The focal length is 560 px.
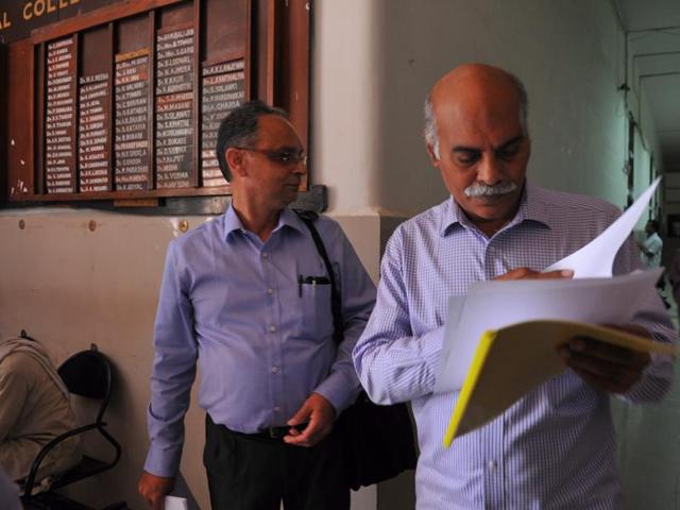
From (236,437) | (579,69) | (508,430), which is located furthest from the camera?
(579,69)

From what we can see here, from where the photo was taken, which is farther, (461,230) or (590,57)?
(590,57)

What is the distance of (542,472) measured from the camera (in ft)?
3.39

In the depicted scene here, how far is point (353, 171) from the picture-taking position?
2.27 m

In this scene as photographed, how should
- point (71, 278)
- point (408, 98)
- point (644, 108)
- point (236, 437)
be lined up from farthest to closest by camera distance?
point (644, 108) > point (71, 278) > point (408, 98) > point (236, 437)

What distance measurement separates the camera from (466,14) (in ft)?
9.20

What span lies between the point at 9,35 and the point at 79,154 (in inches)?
40.5

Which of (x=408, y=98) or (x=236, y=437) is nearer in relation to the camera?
(x=236, y=437)

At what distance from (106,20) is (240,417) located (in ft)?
7.54

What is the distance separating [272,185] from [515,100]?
0.97 metres

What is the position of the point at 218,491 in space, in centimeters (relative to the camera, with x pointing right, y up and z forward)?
(-38, -74, 177)

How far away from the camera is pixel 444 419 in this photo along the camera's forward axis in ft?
3.66

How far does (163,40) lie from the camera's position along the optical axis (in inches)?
107

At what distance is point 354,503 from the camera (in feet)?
7.45

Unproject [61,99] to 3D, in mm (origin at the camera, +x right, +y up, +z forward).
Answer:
(-1595, 890, 3205)

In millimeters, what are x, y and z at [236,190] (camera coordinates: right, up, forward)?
(-354, 220, 1915)

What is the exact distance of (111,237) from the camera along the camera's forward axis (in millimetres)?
2980

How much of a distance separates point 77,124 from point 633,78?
29.3 feet

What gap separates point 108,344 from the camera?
10.0ft

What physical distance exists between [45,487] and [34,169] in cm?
179

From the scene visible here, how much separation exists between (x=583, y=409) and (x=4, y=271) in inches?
142

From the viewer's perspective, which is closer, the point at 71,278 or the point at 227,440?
the point at 227,440

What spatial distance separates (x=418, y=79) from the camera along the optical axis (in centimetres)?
243
